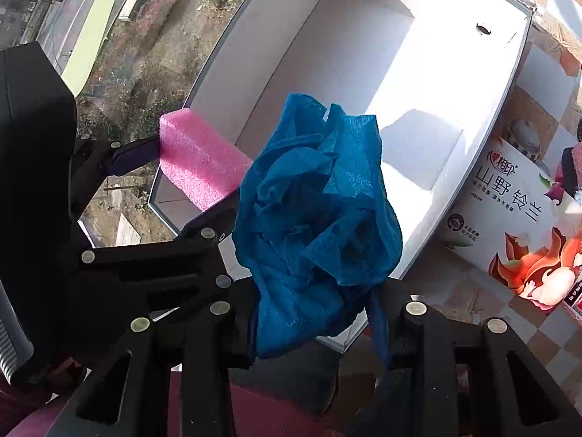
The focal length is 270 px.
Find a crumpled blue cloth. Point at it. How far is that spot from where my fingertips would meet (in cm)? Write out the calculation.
Where the fingertips would meet: at (322, 261), depth ≈ 12.9 cm
Crumpled blue cloth: at (317, 220), depth ≈ 8.7 cm
Ahead = object depth − fingertip depth = 8.7 − 12.9 = -4.2 cm
Right of the fingertips ≈ -0.2 cm
Down from the fingertips ≈ -2.6 cm
Straight-line distance = √(ahead² + right² + down²) = √((-4.2)² + (-0.2)² + (-2.6)²) = 4.9 cm
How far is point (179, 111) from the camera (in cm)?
15.9
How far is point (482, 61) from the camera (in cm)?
21.1
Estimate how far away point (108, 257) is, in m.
0.091
